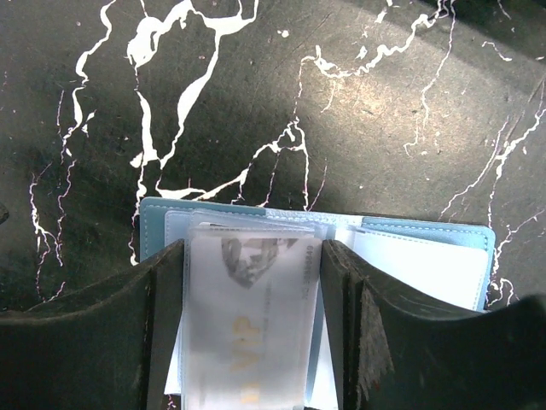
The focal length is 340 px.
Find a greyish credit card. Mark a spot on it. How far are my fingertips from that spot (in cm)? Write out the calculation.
Where the fingertips would meet: at (255, 246), depth: about 14.9 cm
Greyish credit card: at (251, 292), depth: about 14.2 cm
Ahead = object depth - fingertip depth = 14.2 - 14.9 = -0.7 cm
Right of the fingertips: about -0.1 cm
Down from the fingertips: about 1.9 cm
Straight-line distance = sqrt(ahead^2 + right^2 + down^2) = sqrt((-0.7)^2 + (-0.1)^2 + 1.9^2) = 2.0 cm
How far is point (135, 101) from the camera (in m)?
0.143
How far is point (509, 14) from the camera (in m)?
0.127
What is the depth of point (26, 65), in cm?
14.2
